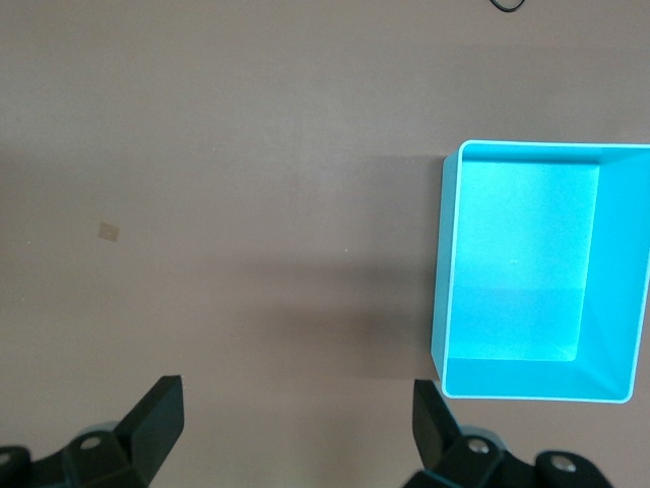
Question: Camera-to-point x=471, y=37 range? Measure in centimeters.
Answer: Close to 52.9 centimeters.

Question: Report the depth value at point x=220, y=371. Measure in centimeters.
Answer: Somewhere near 60.7 centimeters.

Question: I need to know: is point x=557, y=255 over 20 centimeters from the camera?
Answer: yes

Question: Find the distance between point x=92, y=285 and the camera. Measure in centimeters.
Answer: Roughly 59.2 centimeters.

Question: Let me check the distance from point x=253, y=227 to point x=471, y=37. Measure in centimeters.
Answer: They're about 40.0 centimeters apart.

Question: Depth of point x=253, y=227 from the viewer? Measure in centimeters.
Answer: 57.3 centimeters from the camera.

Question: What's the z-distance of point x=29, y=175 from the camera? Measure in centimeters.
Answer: Roughly 57.0 centimeters from the viewpoint.

